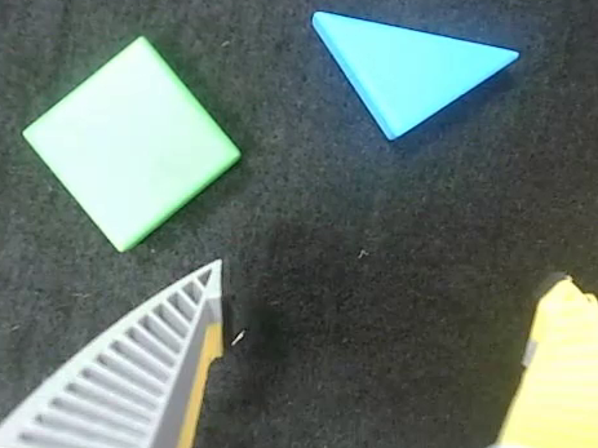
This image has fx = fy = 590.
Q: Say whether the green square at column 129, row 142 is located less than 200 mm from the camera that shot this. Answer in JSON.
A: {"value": true}
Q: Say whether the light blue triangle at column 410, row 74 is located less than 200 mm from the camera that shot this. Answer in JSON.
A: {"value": true}
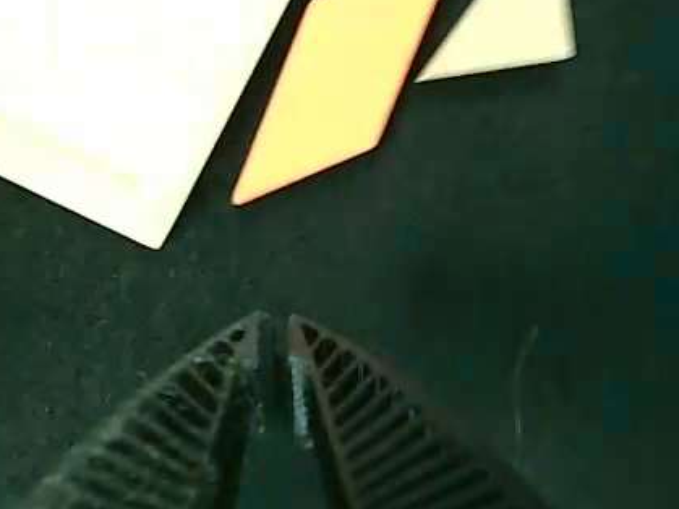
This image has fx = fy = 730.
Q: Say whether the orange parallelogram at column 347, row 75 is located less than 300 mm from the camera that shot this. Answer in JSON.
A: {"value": true}
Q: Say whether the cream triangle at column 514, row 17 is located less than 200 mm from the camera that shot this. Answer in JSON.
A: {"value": true}
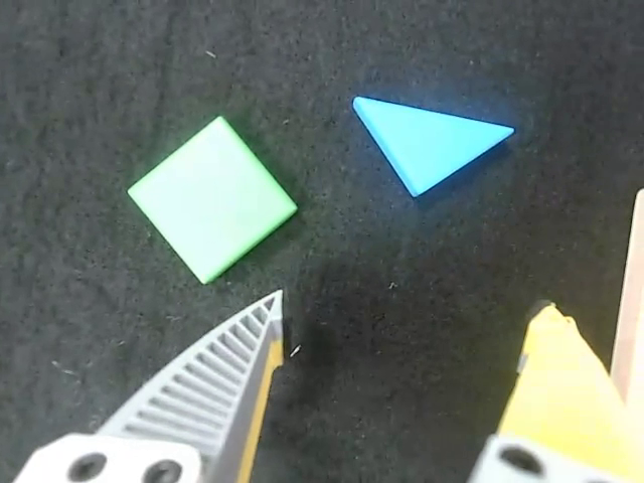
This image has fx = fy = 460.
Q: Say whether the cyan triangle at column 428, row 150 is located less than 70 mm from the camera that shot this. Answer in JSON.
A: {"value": false}
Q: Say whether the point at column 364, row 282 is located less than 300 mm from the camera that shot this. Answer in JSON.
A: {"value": true}
